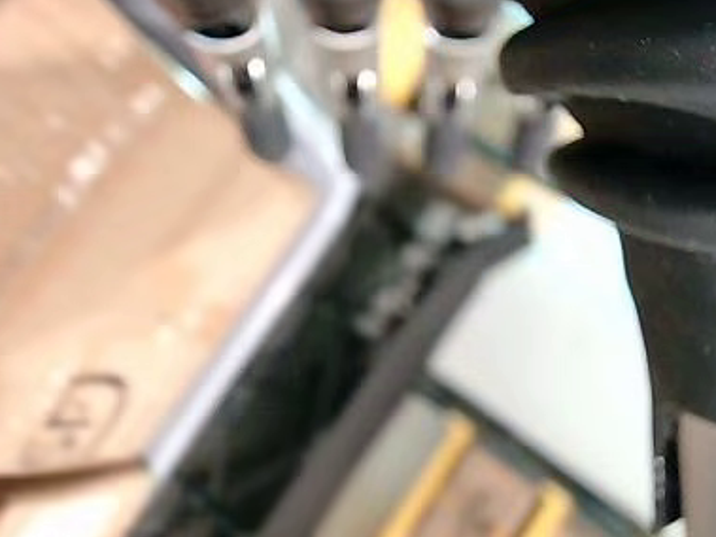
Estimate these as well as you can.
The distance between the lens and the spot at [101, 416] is 40.7 cm.
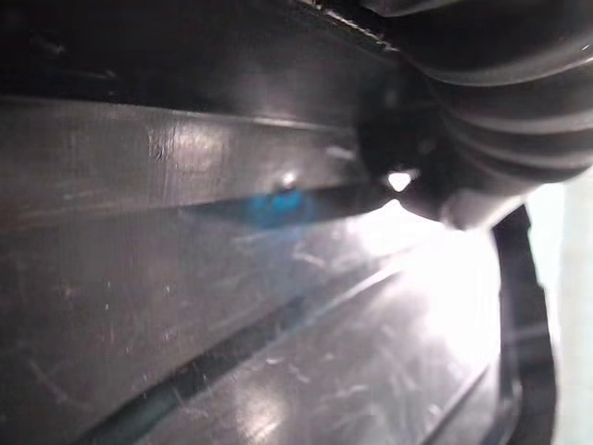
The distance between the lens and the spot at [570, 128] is 6.2 cm.
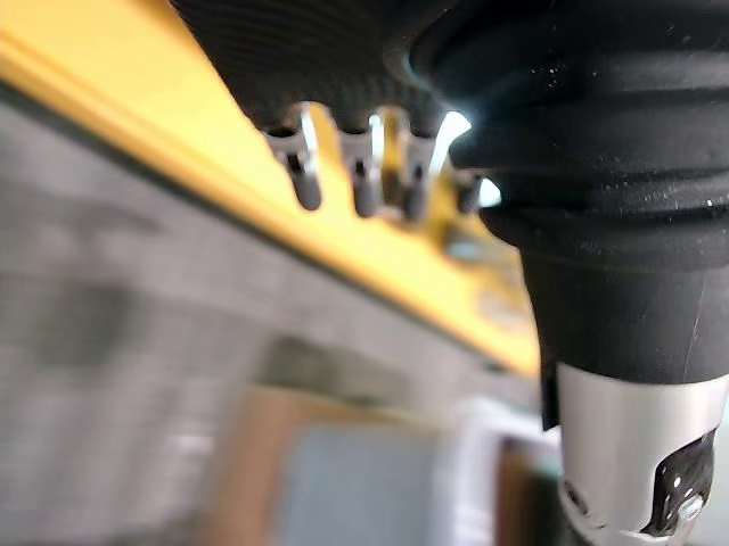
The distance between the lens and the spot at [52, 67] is 33.9 cm.
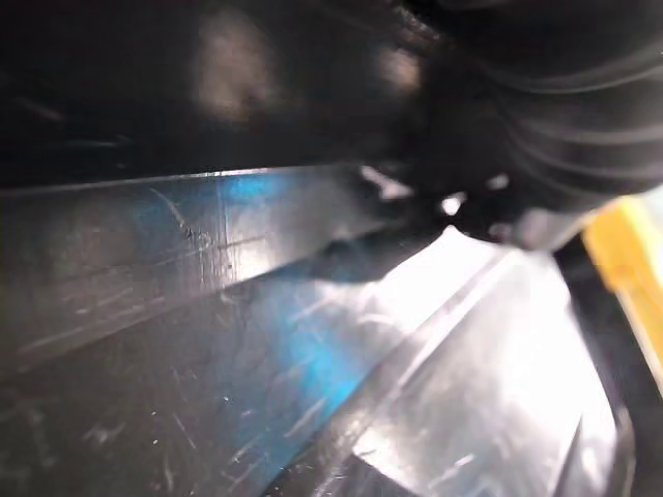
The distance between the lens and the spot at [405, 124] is 7.7 cm.
